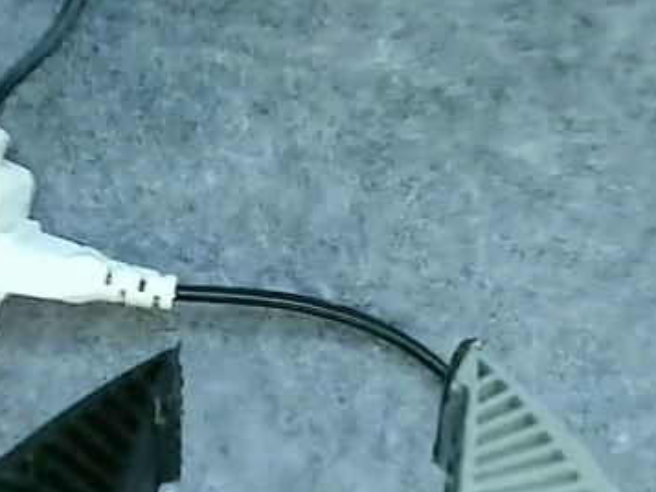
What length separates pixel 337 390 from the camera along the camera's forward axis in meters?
0.202

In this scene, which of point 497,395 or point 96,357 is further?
point 96,357

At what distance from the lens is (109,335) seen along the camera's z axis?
0.201 metres

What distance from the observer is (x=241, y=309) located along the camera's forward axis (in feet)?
0.657

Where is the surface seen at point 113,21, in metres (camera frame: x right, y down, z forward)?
(-0.051, -0.054, 0.194)

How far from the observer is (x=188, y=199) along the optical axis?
0.198m

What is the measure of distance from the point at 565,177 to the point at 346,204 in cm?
4.9

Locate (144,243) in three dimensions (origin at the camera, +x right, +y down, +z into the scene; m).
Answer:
(-0.045, -0.001, 0.199)

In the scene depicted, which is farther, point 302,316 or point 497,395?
point 302,316

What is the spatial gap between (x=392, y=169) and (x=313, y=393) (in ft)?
0.187

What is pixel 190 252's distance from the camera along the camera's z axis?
0.199 meters

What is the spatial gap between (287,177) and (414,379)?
57mm

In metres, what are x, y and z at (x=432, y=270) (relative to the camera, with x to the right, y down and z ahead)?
(0.024, 0.006, 0.199)

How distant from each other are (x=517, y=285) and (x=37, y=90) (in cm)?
12.3

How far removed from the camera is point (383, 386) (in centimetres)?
20.2

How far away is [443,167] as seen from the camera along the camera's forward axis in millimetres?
197

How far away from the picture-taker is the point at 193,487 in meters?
0.204

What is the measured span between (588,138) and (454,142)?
0.029 metres

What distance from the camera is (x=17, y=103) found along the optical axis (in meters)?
0.196

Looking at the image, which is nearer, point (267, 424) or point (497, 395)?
point (497, 395)

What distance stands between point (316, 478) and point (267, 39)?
10.6cm
